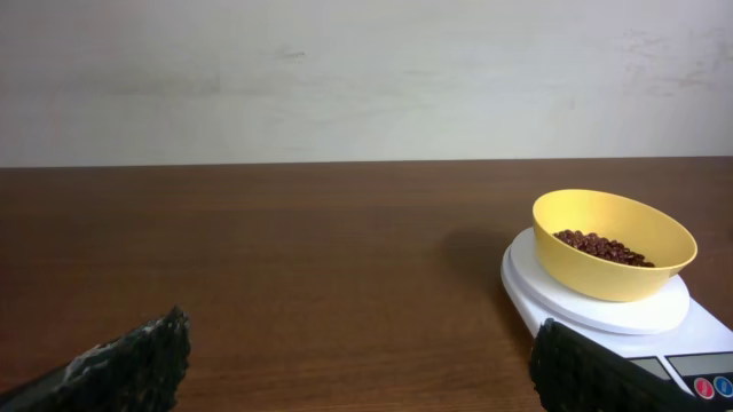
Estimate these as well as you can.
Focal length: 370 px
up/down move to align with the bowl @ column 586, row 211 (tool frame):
3.6 inches down.
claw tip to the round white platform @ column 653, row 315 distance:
11.8 inches.
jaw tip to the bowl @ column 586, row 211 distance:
13.5 inches.
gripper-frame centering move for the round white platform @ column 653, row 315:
8.8 inches right; 5.1 inches down.
